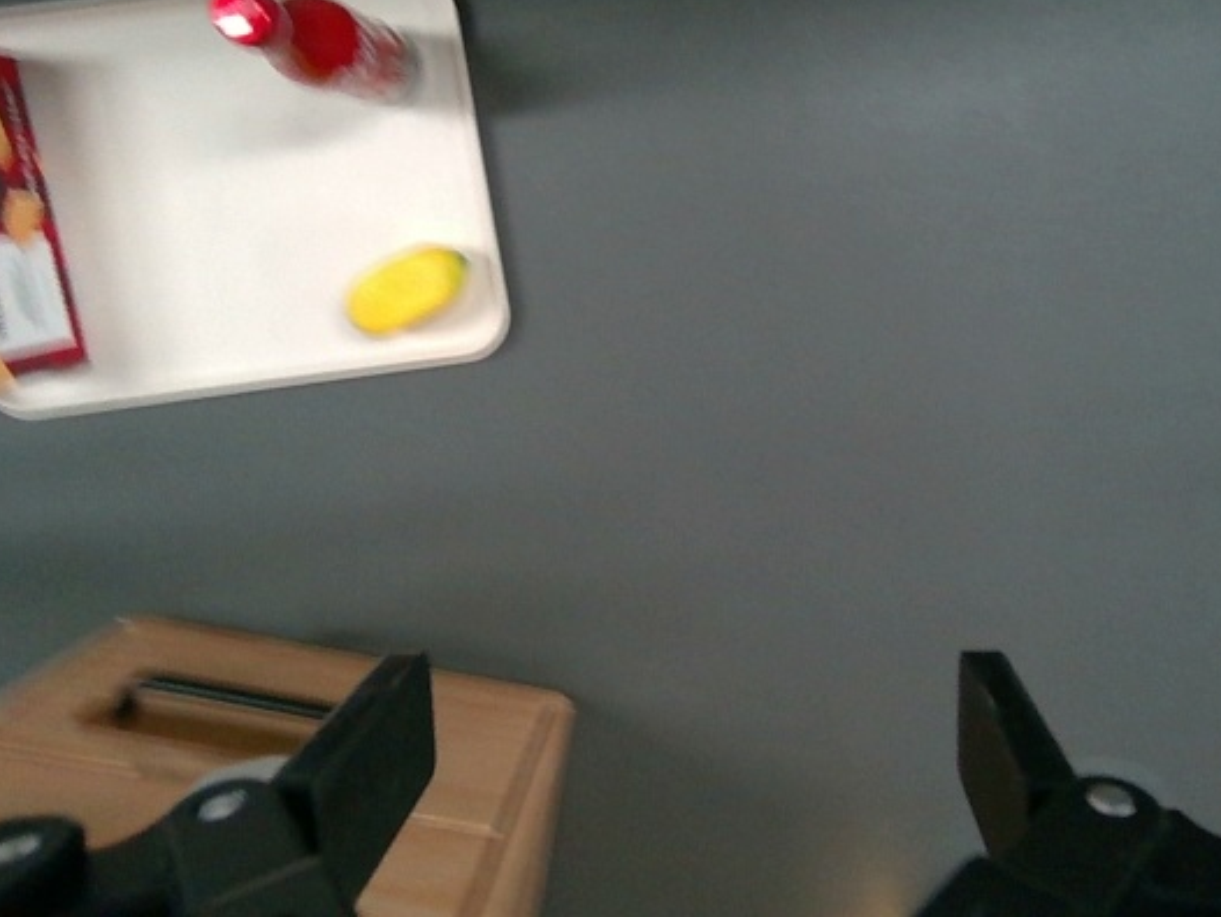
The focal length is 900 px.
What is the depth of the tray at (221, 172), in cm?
60.6
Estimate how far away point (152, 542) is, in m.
0.644
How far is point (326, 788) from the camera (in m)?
0.109
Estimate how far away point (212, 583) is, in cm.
65.2
